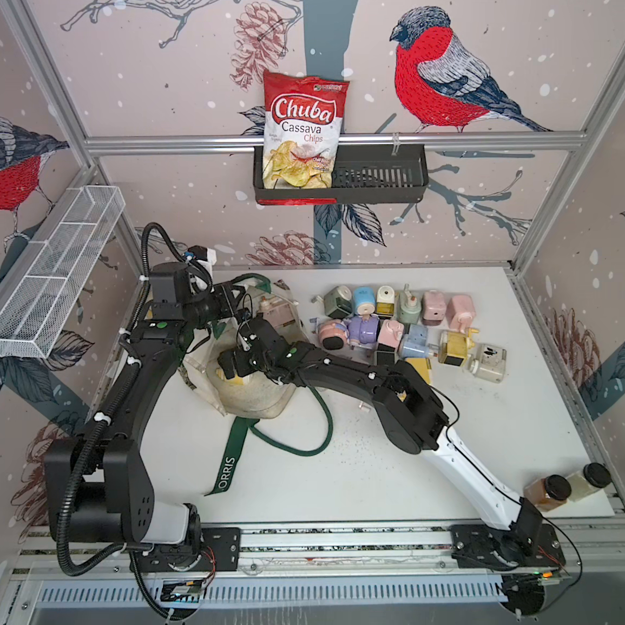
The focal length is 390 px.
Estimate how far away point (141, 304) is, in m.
0.645
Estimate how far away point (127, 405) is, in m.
0.482
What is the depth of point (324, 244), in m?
1.227
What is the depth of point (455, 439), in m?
0.646
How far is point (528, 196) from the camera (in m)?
1.085
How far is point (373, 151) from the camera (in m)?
0.943
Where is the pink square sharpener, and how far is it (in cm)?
(462, 309), 103.5 cm
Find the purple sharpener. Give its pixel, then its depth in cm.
(367, 330), 101.0 cm
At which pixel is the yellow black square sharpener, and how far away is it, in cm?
(453, 347), 99.2 cm
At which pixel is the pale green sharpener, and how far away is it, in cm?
(409, 312), 104.7 cm
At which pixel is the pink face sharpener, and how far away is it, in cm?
(332, 333), 100.1 cm
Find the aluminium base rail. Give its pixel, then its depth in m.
(293, 565), 0.735 m
